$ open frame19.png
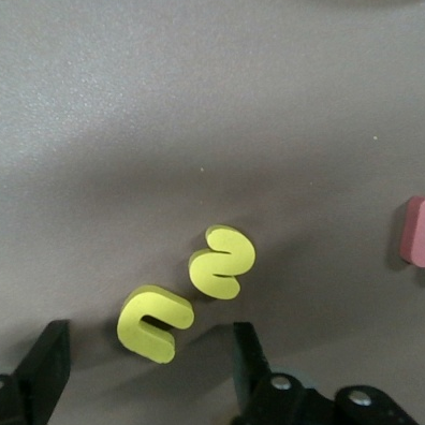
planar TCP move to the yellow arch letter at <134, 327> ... left by 4 millimetres, up by 13 millimetres
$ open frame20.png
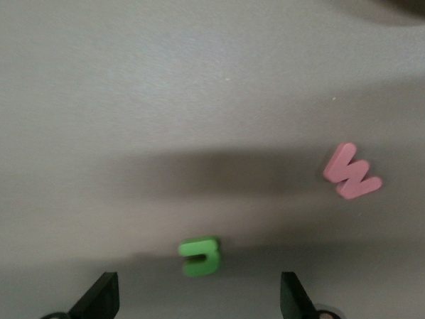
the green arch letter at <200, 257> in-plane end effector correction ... left by 1 millimetre, up by 6 millimetres
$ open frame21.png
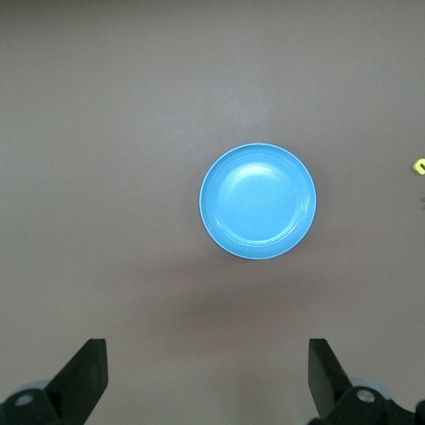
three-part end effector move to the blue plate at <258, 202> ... right by 58 millimetres, up by 48 millimetres, forward by 441 millimetres
